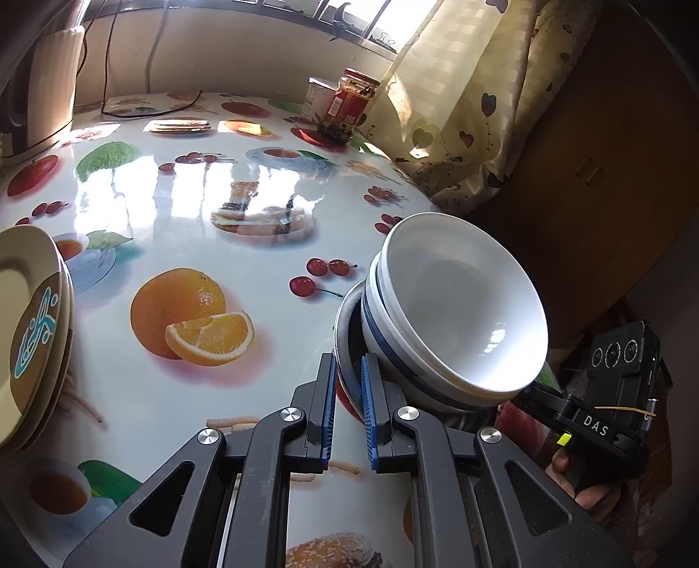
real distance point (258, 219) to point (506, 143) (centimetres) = 57.7
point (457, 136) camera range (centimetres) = 58.4
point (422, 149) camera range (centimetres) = 54.2
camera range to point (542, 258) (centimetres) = 79.6
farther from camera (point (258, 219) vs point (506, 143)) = point (506, 143)
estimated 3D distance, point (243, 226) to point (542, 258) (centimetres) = 100.1
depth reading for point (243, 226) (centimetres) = 20.5
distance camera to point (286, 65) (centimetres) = 43.0
